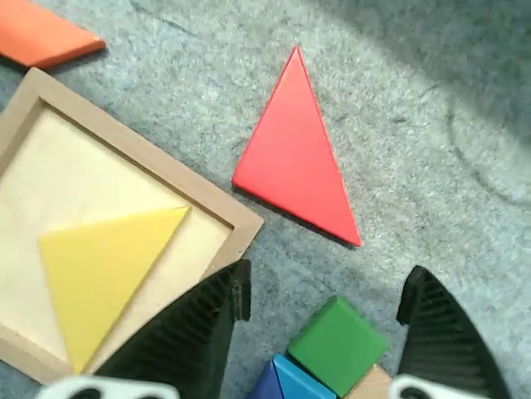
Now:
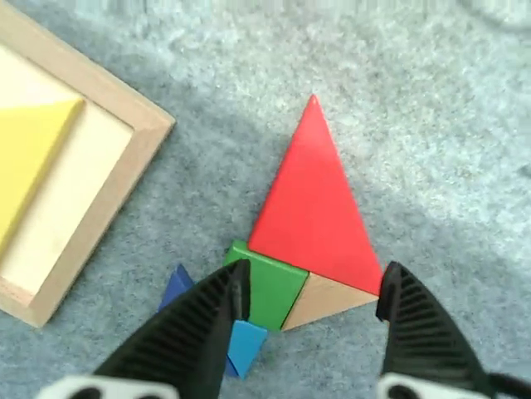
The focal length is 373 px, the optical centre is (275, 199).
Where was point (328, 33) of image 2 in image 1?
[389, 198]
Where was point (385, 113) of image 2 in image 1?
[429, 257]
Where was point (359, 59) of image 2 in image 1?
[410, 217]
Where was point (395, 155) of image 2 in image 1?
hidden
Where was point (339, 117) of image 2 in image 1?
[394, 257]
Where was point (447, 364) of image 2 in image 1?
on the gripper
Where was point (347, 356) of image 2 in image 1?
out of view
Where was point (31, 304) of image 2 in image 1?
out of view
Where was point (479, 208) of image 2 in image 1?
[502, 338]
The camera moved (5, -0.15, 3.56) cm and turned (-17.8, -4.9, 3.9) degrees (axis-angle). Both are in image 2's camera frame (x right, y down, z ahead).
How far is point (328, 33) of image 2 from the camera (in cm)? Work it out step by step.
Same point in image 1: (389, 198)
Lens distortion: small
Without the rotation = (389, 198) rotated by (17.8, 4.9, -3.9) degrees = (428, 66)
Parallax in x = 428 − 328 = 100 px
Pixels from centre = 428 − 275 = 153 px
Depth = (focal length × move right − pixels from centre × move ahead) / parallax = (373 × 5 − 153 × 3.56) / 100 = (1865 − 544.68) / 100 = 1320.32 / 100 = 13.2 cm
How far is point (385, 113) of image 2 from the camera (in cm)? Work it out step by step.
Same point in image 1: (429, 257)
Lens distortion: small
Without the rotation = (429, 257) rotated by (17.8, 4.9, -3.9) degrees = (469, 128)
Parallax in x = 469 − 385 = 84 px
Pixels from centre = 469 − 275 = 194 px
Depth = (focal length × move right − pixels from centre × move ahead) / parallax = (373 × 5 − 194 × 3.56) / 84 = (1865 − 690.64) / 84 = 1174.36 / 84 = 14.0 cm
